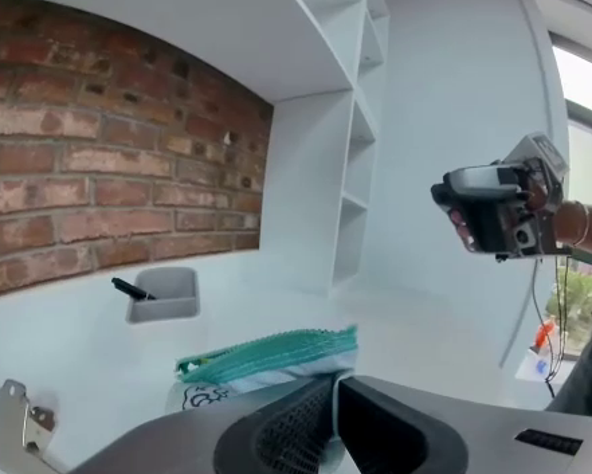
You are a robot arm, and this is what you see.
Locate the grey tray with one point. -> 161,294
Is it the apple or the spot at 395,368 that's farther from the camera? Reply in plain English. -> No apple in view, so I can't say.
From the camera, how far is the spot at 356,305, in cm? Reply in plain English. -> The estimated depth of the spot at 356,305 from the camera is 43.7 centimetres.
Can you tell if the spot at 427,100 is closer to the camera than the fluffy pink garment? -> I don't see a fluffy pink garment.
How far does the camera sit from the spot at 262,410, in cm? Reply in plain English. -> Relative to the camera, the spot at 262,410 sits at a depth of 6.0 centimetres.
